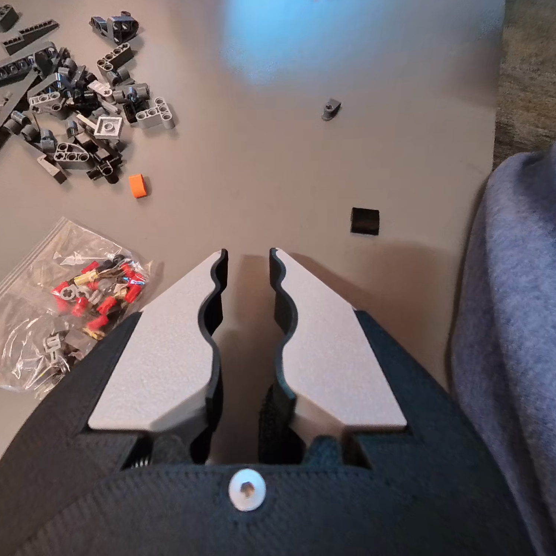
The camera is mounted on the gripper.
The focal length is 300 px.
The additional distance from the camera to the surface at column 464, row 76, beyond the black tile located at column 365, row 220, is fifty-eight millimetres.
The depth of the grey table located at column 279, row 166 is two hundred four millimetres.
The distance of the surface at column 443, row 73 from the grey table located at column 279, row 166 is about one hundred fifty-five millimetres.
